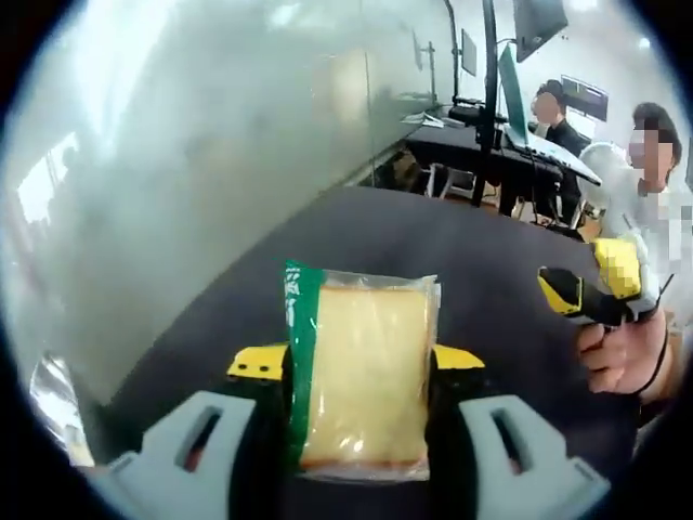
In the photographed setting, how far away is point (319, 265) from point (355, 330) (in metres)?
0.21

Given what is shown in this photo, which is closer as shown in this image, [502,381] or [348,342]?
[348,342]

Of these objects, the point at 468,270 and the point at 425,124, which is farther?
the point at 425,124

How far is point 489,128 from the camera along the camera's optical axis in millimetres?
524

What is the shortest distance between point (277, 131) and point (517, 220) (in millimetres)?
479

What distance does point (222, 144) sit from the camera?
269 millimetres

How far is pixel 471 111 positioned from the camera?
1190 mm

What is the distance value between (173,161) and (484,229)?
484mm

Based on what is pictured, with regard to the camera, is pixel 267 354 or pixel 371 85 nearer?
pixel 267 354

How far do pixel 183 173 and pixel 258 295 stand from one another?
0.20 metres

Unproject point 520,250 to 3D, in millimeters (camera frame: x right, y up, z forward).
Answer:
(271, 1, 298)

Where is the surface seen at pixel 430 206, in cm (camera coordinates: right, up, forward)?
(14.8, 8.5, 41.5)

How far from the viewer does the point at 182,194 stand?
0.24 meters

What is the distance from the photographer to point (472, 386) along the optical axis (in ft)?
0.21

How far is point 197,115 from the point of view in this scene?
213 millimetres

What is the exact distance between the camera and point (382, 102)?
0.66 m

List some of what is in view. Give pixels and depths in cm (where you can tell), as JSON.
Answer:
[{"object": "bread", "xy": [365, 376]}, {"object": "dark worktop", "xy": [412, 244], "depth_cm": 33.4}, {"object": "frosted glass wall", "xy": [195, 141]}]

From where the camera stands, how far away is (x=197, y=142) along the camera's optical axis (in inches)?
9.12
